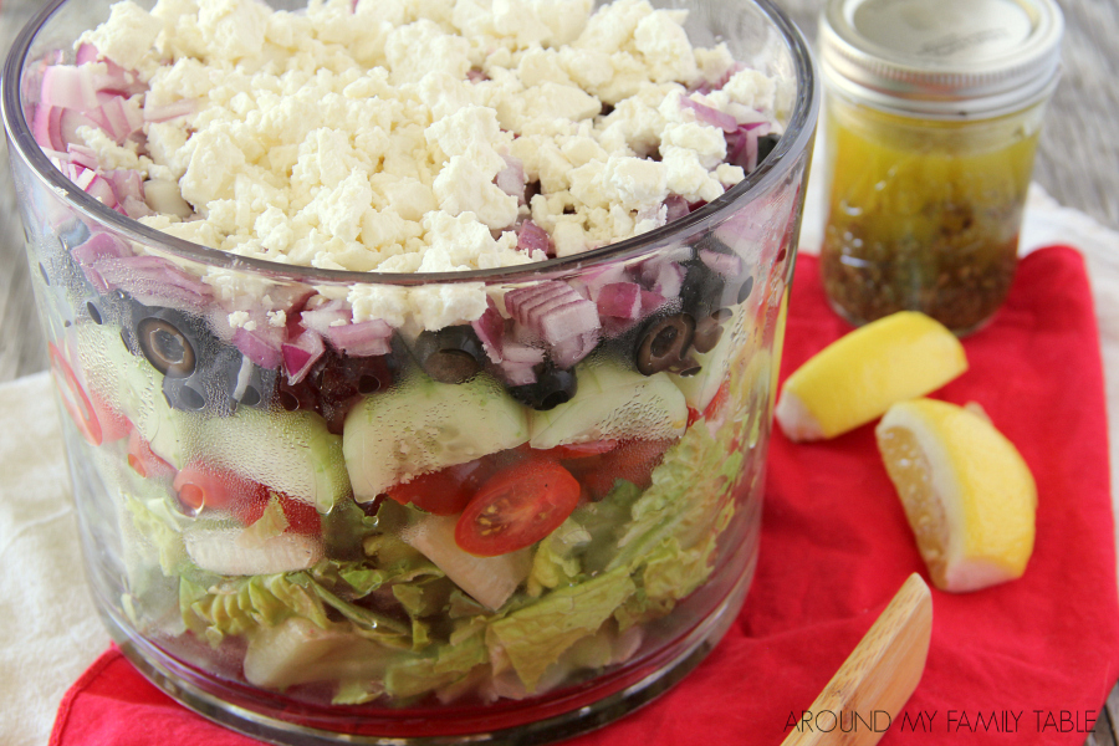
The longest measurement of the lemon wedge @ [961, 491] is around 6.1 cm.
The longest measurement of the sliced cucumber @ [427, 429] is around 4.1 cm.
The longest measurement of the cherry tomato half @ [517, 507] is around 3.1 cm.
